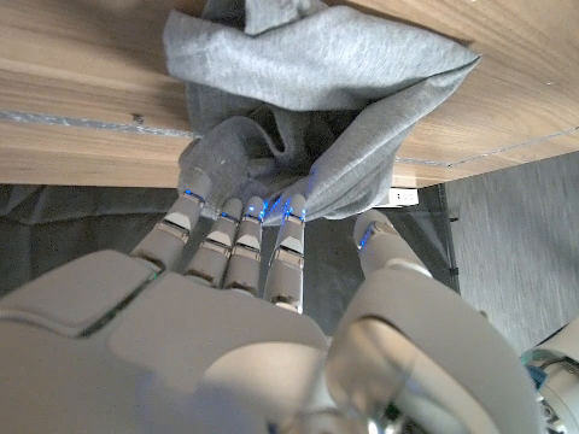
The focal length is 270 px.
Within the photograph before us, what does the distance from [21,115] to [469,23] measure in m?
0.371

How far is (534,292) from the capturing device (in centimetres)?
160.9

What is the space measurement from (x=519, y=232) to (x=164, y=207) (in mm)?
1957

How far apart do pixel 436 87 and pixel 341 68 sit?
0.084 m

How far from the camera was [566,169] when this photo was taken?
152.7 cm

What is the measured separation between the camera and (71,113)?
231 millimetres

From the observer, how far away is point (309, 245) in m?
0.720

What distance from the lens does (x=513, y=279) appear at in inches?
66.63

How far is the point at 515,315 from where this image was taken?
1670 millimetres

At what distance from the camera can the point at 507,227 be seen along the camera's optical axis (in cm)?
173.1

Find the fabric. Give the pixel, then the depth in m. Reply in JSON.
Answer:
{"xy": [306, 84], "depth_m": 0.194}

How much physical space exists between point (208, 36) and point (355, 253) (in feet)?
2.359

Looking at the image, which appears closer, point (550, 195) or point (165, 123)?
point (165, 123)

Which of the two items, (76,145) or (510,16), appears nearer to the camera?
(510,16)

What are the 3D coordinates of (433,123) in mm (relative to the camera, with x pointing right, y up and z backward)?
(190, 115, -381)

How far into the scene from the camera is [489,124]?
1.364 ft

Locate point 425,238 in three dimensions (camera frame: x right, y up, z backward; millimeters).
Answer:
(474, -71, -996)

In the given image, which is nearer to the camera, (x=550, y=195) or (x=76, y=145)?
(x=76, y=145)
